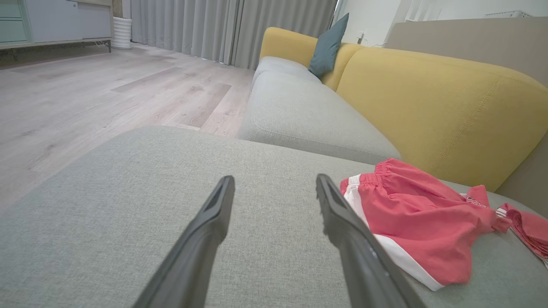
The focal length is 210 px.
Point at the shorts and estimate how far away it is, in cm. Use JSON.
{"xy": [419, 222], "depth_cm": 25.5}
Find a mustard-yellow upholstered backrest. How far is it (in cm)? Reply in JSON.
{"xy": [450, 111], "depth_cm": 61.4}
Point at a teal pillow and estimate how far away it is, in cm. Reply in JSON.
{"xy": [327, 47], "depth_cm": 171.4}
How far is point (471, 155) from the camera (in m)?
0.602
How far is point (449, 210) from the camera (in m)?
0.259
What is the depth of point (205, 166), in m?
0.333
